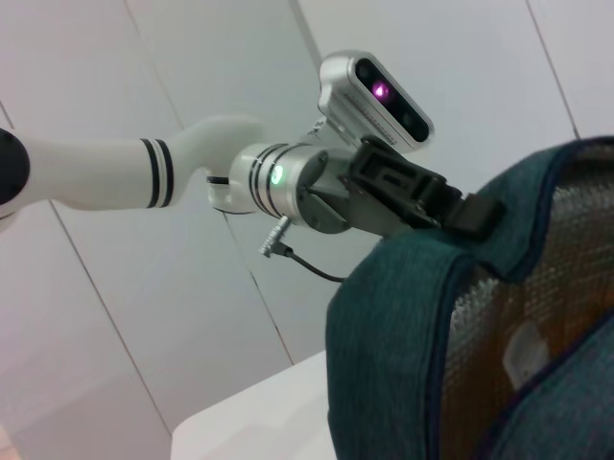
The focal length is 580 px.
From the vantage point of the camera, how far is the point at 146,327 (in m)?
1.479

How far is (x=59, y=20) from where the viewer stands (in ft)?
4.436

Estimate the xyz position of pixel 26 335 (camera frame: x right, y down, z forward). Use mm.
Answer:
(-696, 249, 1422)

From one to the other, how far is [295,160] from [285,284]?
3.653 ft

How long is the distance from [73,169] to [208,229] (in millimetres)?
1047

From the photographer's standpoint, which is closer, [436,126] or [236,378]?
[436,126]

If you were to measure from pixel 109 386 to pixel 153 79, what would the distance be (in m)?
0.773

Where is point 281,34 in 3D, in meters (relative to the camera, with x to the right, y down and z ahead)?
(-0.076, -0.478, 1.398)

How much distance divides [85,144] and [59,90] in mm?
1048

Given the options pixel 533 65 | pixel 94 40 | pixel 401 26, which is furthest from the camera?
pixel 94 40

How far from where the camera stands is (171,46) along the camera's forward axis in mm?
1396

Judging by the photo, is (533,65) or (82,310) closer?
(533,65)

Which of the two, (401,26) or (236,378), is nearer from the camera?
(401,26)

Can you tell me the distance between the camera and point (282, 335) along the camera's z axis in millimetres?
1549

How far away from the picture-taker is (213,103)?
1428 mm

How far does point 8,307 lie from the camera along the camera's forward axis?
1.406m

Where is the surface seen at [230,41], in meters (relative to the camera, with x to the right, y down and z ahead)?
(-0.199, -0.461, 1.403)

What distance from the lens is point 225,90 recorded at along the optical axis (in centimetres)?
142.5

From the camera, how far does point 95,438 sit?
148.5cm

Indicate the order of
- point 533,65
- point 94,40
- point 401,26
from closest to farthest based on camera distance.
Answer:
point 533,65
point 401,26
point 94,40

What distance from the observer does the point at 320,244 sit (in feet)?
4.976

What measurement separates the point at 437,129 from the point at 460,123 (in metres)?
0.070

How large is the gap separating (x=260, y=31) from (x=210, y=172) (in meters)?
0.994
